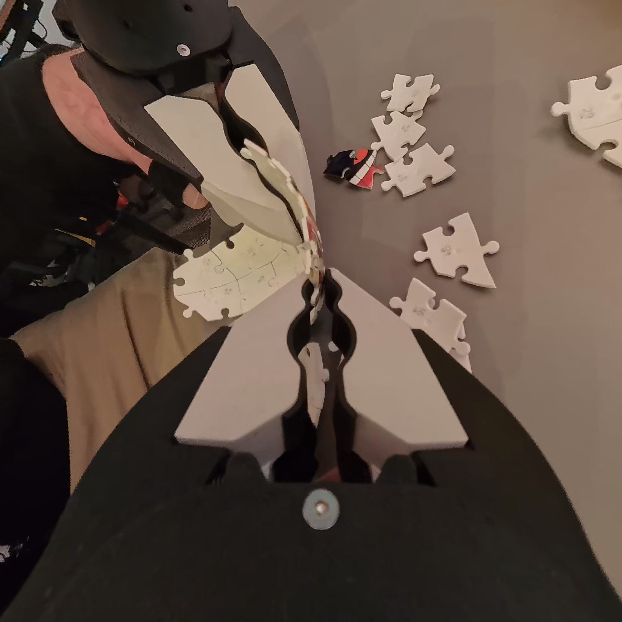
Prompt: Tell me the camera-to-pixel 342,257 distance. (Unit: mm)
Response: 178 mm

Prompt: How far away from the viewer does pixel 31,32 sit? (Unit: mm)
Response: 1919 mm

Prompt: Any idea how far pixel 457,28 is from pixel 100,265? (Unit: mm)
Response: 1835 mm

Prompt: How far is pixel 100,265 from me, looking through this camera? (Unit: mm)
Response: 1589 mm

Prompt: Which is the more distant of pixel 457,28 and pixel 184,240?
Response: pixel 184,240

